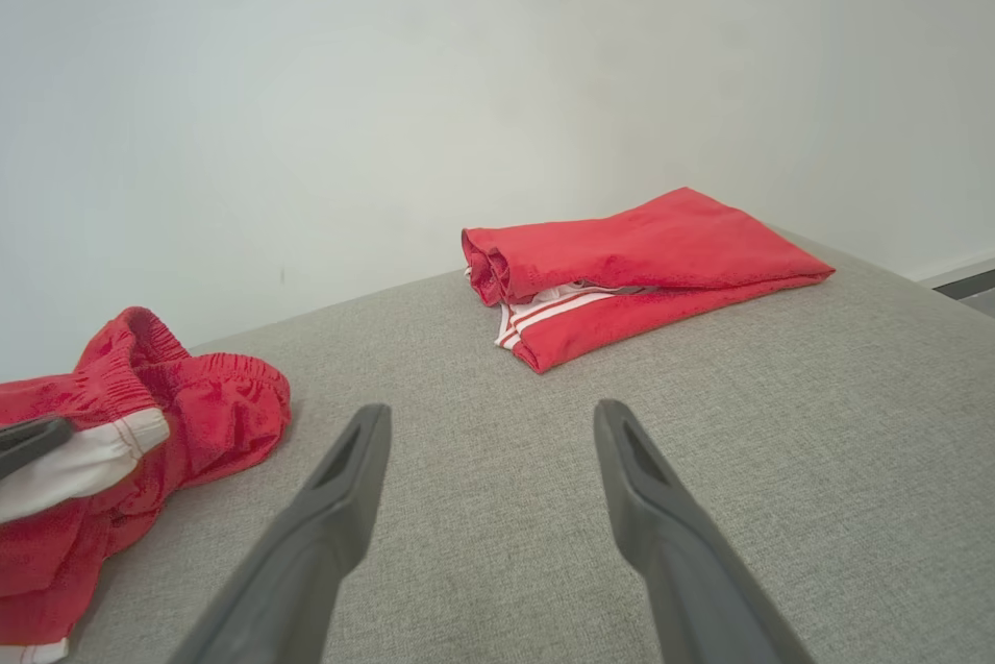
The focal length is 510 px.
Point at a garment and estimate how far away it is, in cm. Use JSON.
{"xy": [591, 279], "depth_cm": 31.1}
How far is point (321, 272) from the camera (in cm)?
62.6
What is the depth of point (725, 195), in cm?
67.8
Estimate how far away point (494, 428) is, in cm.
26.3
